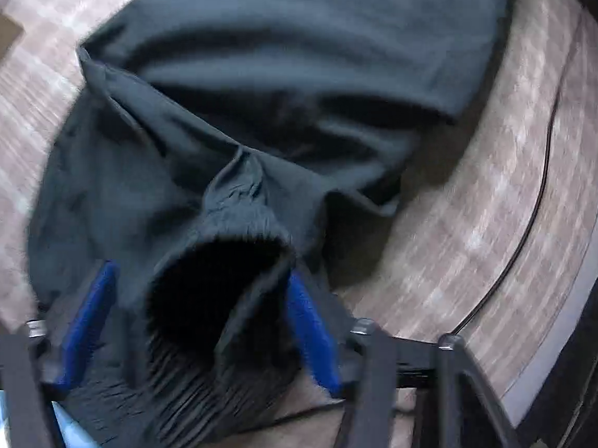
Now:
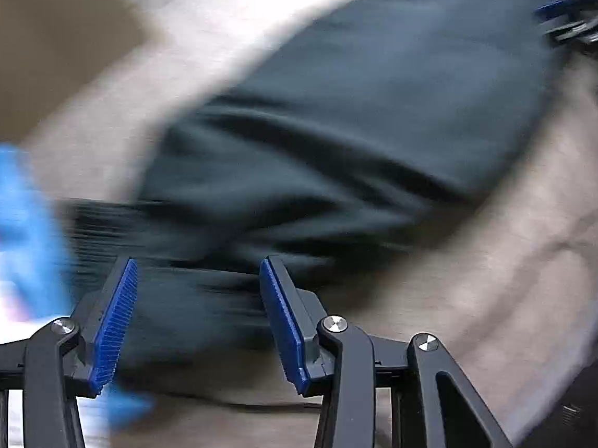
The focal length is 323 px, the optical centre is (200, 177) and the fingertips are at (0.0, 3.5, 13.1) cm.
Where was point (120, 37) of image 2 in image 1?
out of view
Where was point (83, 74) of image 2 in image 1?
out of view
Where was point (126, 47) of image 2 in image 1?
[2, 49]
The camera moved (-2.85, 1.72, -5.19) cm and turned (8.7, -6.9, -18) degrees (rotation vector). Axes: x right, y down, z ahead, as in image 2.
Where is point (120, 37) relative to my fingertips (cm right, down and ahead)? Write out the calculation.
Same point in image 1: out of view, so can't triangulate
Estimated depth ~ 29.3 cm
Right of the camera ~ -7.9 cm
Down from the camera ~ -14.0 cm
From the fingertips = (right, down, depth) - fingertips = (-7.9, -14.0, 29.3) - (0.0, 3.5, 13.1) = (-7.9, -17.5, 16.2) cm
Between the fingers? no
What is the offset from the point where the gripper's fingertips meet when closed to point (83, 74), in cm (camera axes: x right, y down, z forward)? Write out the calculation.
Same point in image 1: out of view, so can't triangulate
Estimated depth ~ 30.6 cm
Right of the camera ~ -12.0 cm
Down from the camera ~ -10.6 cm
From the fingertips = (right, down, depth) - fingertips = (-12.0, -10.6, 30.6) - (0.0, 3.5, 13.1) = (-12.0, -14.1, 17.5) cm
Between the fingers? no
